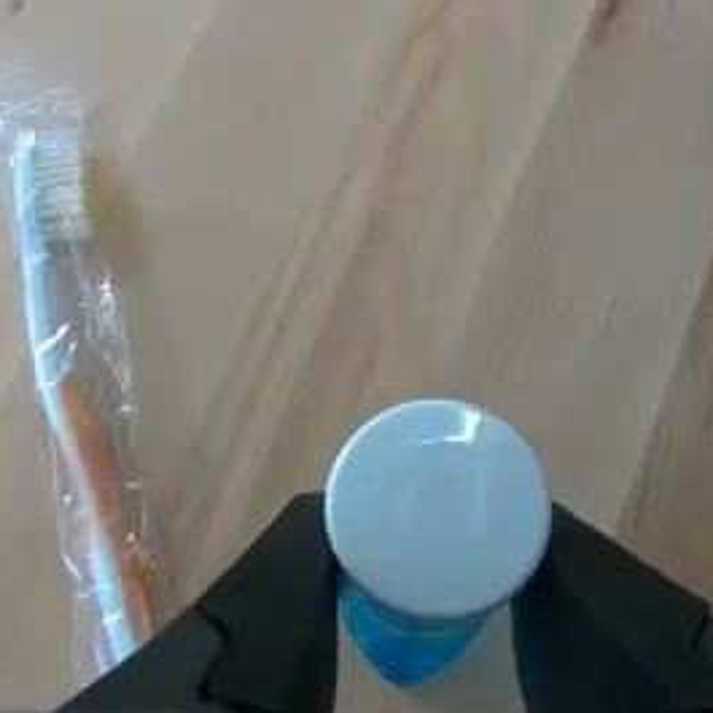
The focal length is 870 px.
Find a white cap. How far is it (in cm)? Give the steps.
Position in the image: (434, 488)
Edges: (326, 509), (550, 509)
Span in the image = 550 - 326 = 224 px
Real span ~ 2.1 cm
Depth = focal length * real span / span in the image = 870 * 2.1 / 224 = 8.2 cm
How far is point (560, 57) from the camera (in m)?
0.20
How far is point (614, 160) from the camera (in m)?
0.19
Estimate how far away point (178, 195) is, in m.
0.21
